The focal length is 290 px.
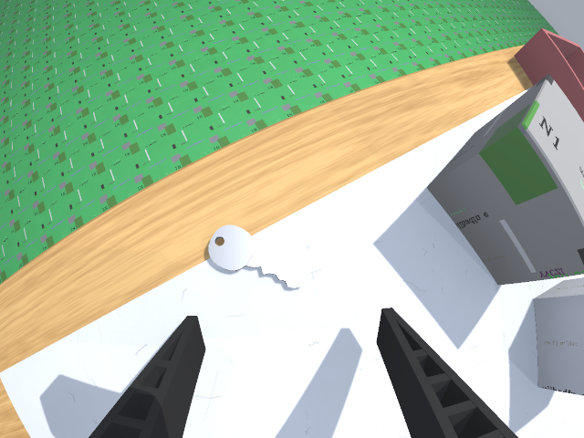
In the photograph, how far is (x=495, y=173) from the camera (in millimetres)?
100

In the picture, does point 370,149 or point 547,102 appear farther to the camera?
point 370,149

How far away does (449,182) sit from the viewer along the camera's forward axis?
126mm

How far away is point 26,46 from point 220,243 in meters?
2.130

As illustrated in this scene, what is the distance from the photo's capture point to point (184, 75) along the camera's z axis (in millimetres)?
1090

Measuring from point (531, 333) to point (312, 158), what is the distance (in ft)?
0.581

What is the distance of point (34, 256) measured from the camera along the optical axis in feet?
2.687

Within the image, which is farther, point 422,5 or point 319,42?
point 422,5

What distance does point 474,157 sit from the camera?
0.104 meters

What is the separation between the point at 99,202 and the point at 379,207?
1082mm

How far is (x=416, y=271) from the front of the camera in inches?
5.17

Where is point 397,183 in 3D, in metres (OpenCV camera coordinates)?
(0.054, -0.018, 0.141)

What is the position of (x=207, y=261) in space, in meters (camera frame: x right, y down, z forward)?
(-0.036, 0.018, 0.119)

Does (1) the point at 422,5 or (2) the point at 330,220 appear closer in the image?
(2) the point at 330,220

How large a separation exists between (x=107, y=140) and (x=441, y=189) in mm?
1203

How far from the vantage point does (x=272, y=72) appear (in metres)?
1.149

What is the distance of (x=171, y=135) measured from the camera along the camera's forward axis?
39.97 inches

